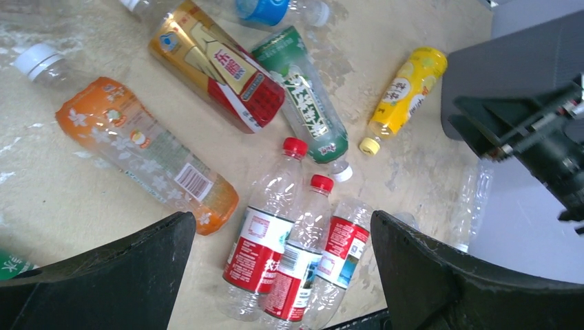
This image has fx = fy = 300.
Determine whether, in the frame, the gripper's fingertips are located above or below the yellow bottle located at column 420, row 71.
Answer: Below.
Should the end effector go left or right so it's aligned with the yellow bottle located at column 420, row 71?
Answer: Right.
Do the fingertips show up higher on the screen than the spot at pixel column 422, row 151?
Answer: No.
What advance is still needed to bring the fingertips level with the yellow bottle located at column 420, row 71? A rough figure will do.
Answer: Approx. 368 mm.
